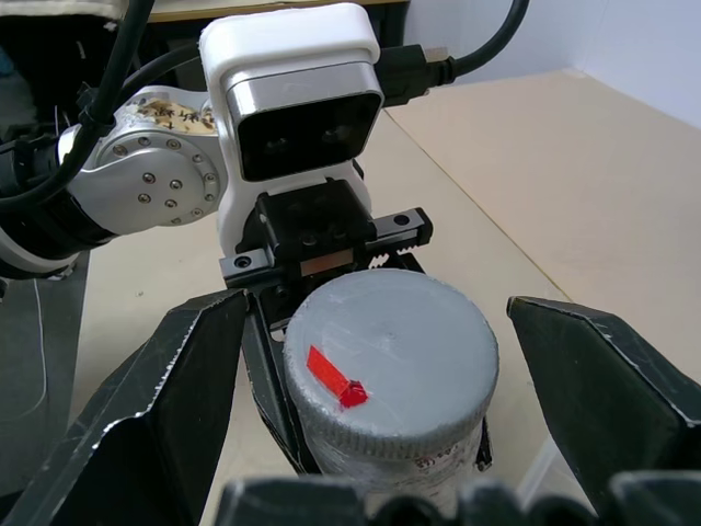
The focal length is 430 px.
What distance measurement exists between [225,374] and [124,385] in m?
0.027

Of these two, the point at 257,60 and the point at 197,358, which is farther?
the point at 257,60

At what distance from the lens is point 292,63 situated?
11.1cm

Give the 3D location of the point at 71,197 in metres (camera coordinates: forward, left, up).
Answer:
(0.200, 0.128, 0.030)

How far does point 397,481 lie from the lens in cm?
9.0

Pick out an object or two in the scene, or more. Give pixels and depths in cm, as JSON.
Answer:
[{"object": "grey ribbed lid", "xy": [389, 363], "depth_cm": 9.3}]

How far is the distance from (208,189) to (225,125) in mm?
93

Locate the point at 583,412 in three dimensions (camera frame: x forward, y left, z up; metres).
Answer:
(0.076, -0.042, -0.027)

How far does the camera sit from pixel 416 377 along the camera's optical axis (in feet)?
0.296

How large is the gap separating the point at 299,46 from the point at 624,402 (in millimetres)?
103

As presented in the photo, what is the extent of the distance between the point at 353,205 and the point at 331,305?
0.058 metres

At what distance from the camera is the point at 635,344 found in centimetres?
6.8

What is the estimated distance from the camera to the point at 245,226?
0.540 feet

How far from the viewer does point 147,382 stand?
0.061 meters

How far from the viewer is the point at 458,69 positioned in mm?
139

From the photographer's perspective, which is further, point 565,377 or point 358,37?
point 358,37

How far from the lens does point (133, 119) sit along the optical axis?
19.0 centimetres
